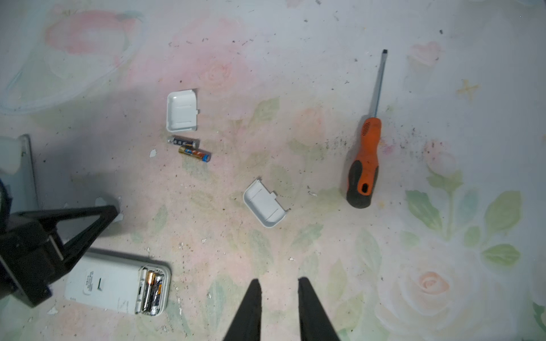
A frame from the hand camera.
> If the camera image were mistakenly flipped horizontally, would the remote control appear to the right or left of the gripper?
Right
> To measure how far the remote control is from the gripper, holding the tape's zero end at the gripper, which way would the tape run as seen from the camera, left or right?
Left
